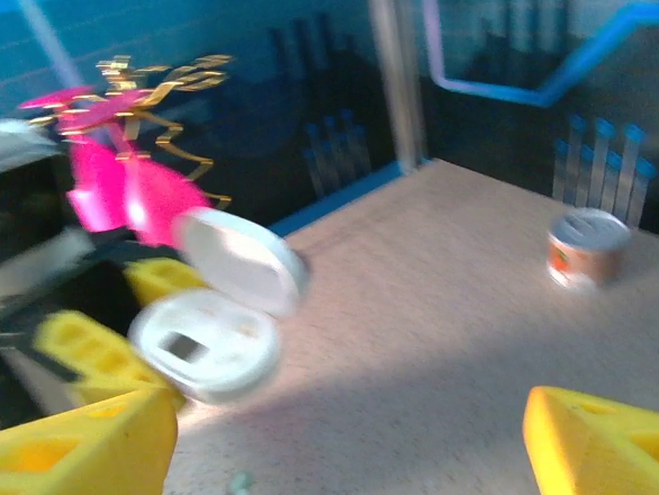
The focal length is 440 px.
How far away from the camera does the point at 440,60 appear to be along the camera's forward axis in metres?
0.728

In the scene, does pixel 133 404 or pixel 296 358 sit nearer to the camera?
pixel 133 404

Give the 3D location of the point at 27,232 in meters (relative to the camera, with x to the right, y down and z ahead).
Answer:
(-0.120, -0.006, 0.177)

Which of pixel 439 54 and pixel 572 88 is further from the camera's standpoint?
pixel 439 54

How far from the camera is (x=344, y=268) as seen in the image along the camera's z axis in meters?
0.638

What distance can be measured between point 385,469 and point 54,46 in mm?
621

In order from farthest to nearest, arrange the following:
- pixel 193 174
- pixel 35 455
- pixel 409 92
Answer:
pixel 409 92 → pixel 193 174 → pixel 35 455

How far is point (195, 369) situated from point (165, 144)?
0.582 meters

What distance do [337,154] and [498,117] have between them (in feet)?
0.954

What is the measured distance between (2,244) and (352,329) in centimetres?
40.7

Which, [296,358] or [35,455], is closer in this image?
[35,455]

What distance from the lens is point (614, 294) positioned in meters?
0.475

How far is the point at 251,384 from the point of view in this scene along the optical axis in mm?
152

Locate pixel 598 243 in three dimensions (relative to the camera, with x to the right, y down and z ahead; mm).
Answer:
(290, -4, 462)

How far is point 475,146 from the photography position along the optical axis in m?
0.749

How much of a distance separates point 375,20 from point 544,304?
0.554 m

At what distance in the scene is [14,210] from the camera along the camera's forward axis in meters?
0.169

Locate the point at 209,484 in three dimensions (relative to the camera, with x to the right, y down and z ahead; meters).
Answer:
(-0.112, 0.222, 0.414)

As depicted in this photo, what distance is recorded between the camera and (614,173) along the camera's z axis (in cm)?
54.8

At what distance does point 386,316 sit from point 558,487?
46.1 cm

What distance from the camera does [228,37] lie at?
0.655m

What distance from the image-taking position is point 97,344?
0.556ft

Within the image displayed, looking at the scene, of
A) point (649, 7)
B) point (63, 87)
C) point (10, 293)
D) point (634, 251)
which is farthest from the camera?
point (63, 87)
